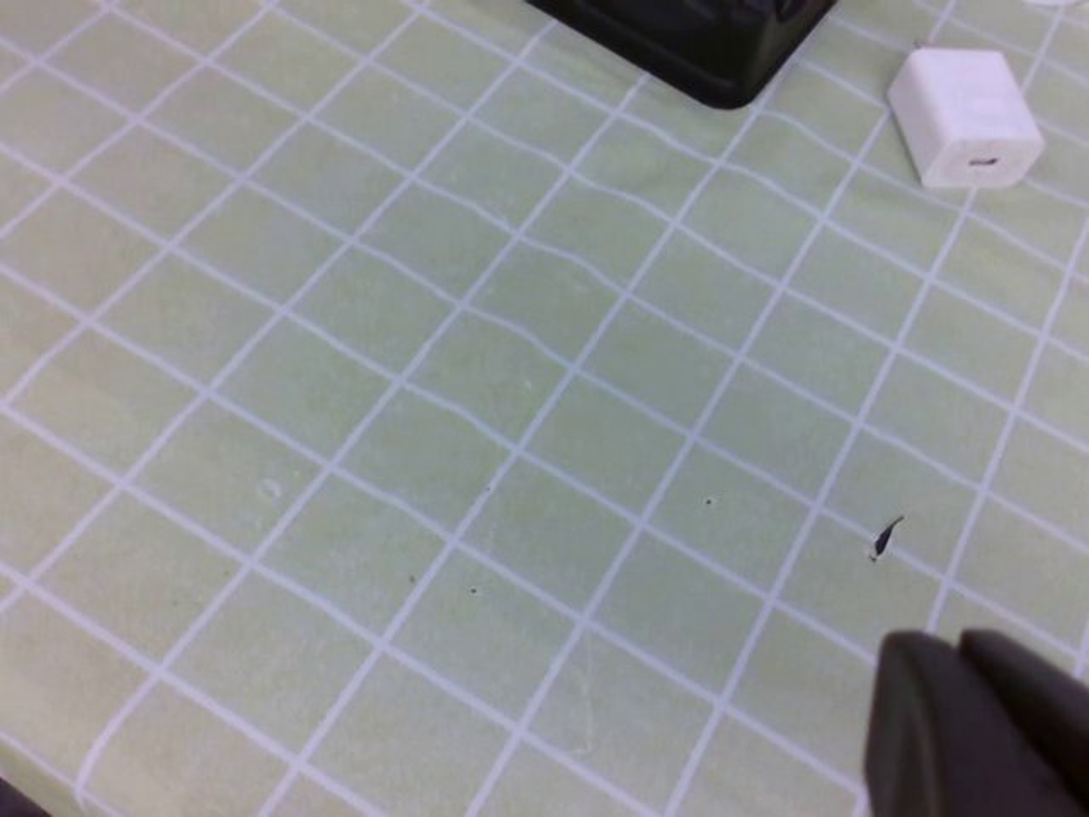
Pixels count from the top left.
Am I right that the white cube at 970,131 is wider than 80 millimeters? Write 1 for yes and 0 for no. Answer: 0
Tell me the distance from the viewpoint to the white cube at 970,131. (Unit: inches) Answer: Maybe 16.5 inches.
